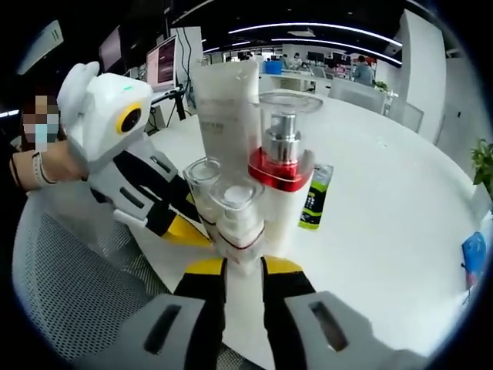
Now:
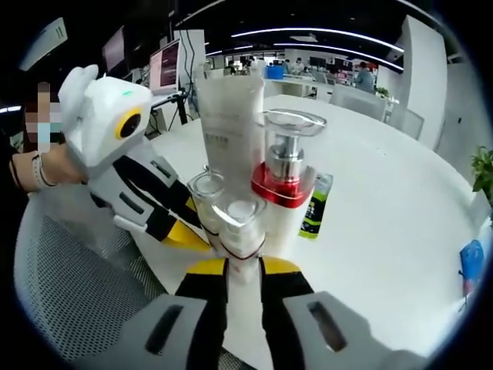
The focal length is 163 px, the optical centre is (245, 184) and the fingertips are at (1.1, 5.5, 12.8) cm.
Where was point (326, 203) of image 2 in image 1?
[327, 194]
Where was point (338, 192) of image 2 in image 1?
[337, 185]
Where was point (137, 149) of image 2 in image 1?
[137, 145]
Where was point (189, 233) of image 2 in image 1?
[189, 228]
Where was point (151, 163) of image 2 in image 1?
[151, 159]
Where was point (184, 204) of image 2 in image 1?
[184, 199]
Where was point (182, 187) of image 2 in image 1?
[181, 182]
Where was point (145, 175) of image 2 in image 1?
[146, 170]
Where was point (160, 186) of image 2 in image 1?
[160, 180]
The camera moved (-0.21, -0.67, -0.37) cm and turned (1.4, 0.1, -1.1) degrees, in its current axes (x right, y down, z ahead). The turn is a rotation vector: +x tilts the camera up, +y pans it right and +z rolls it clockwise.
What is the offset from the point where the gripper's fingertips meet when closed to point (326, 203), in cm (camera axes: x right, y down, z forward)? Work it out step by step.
In image 1: (327, 194)
Lens distortion: small
Corrected for the turn = (327, 194) rotated by (-1.4, -0.1, 1.1) degrees = (327, 200)
Shift in y = 200 - 203 = -3 px, too small to triangulate
Estimated depth ≈ 24.4 cm
Right of the camera ≈ 13.6 cm
Down from the camera ≈ 3.0 cm
Offset = (right, down, depth) - fingertips = (13.6, 3.0, 24.4) - (1.1, 5.5, 12.8) = (12.5, -2.5, 11.6) cm
If I closed now, would that point be between the fingertips? no
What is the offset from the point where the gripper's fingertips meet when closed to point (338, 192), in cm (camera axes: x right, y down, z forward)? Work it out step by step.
In image 1: (337, 185)
Lens distortion: too large to triangulate
Estimated depth ≈ 26.0 cm
Right of the camera ≈ 17.0 cm
Down from the camera ≈ 1.3 cm
Offset = (right, down, depth) - fingertips = (17.0, 1.3, 26.0) - (1.1, 5.5, 12.8) = (15.9, -4.2, 13.2) cm
If I closed now, would that point be between the fingertips? no
